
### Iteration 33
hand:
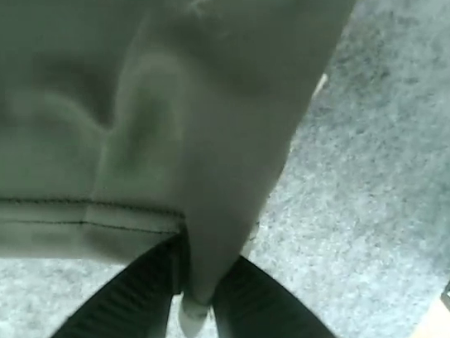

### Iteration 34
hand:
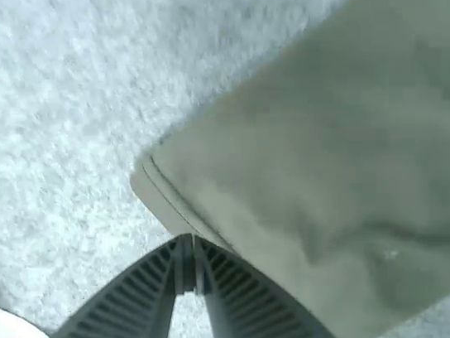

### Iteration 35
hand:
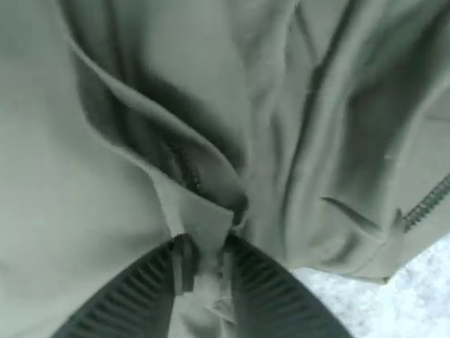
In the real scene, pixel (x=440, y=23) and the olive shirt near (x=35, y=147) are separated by 15 cm, point to point.
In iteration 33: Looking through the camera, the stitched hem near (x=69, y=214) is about 12 cm away.
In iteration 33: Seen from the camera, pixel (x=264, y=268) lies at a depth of 17 cm.
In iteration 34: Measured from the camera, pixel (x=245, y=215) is 21 cm away.
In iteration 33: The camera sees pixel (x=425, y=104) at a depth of 16 cm.
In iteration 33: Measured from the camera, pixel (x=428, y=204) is 18 cm away.
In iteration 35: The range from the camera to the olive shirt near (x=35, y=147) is 14 cm.
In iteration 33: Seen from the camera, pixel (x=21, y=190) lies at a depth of 12 cm.
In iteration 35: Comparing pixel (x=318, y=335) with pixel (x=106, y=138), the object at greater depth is pixel (x=106, y=138).
